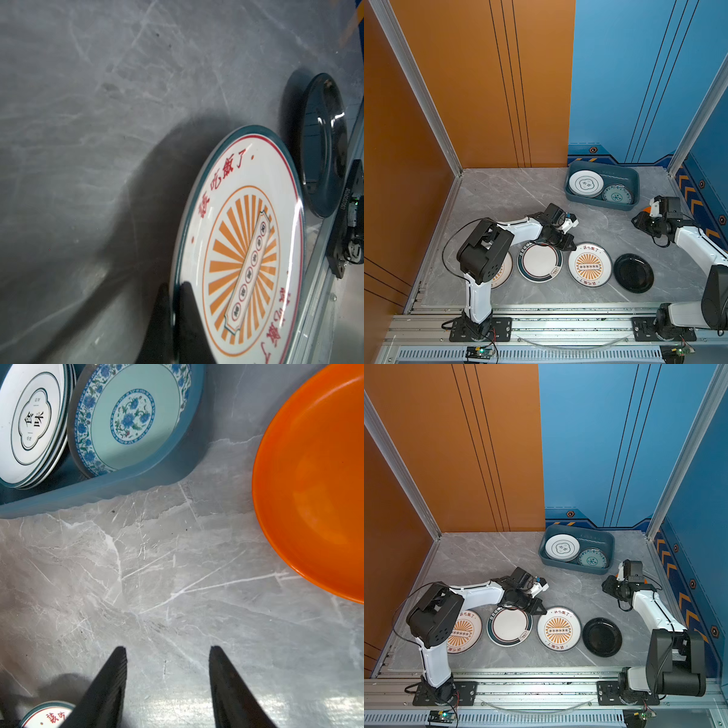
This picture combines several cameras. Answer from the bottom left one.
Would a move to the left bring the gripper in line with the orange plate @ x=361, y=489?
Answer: nope
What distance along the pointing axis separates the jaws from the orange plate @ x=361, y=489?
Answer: 0.070 meters
